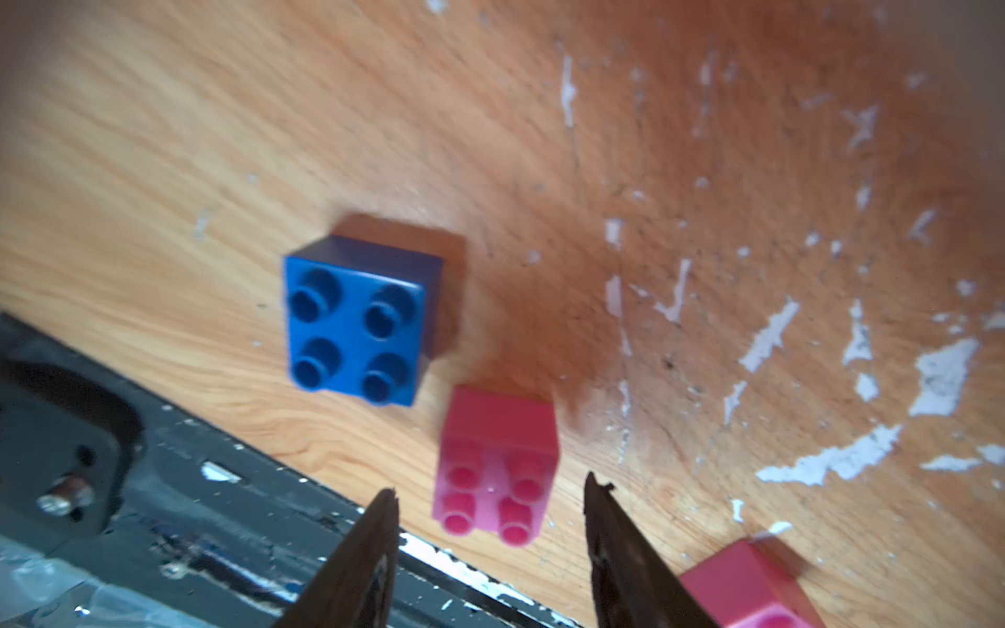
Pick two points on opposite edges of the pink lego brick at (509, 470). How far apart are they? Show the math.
Actual size ≈ 3.0 cm
Edges: (439, 456), (552, 479)
Apparent size = √((552 − 439)² + (479 − 456)²) = 115 px
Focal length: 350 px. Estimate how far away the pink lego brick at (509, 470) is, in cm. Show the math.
Depth = focal length × actual size ÷ apparent size = 350 × 3.0 ÷ 115 = 9.1 cm
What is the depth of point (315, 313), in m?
0.080
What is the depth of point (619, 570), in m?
0.075
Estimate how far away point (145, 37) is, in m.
0.079
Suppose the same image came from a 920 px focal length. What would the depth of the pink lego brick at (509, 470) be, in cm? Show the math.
Depth = focal length × actual size ÷ apparent size = 920 × 3.0 ÷ 115 = 24.0 cm
